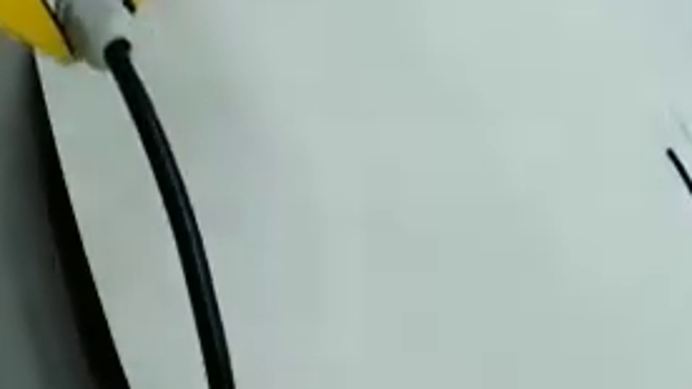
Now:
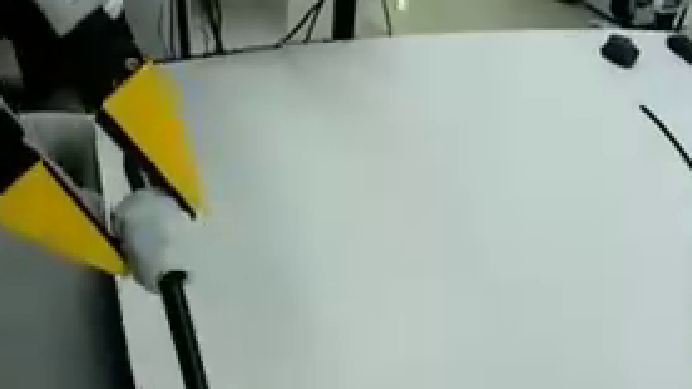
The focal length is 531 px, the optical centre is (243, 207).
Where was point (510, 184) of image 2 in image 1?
[462, 19]
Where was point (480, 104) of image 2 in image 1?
out of view
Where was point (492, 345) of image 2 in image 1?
[456, 175]
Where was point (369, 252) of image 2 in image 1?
[321, 75]
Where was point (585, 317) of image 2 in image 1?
[546, 156]
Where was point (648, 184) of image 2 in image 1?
[599, 38]
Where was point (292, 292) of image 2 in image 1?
[241, 115]
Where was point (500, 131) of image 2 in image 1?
out of view
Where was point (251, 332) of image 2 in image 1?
[200, 158]
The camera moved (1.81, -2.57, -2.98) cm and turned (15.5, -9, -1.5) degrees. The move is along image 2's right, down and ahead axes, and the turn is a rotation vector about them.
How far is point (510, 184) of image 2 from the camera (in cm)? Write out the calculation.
Match in image 1: (462, 19)
Lens distortion: too large to triangulate
Estimated depth ~ 44.5 cm
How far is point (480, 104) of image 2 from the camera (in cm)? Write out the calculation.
Match in image 1: out of view, so can't triangulate
Estimated depth ~ 54.1 cm
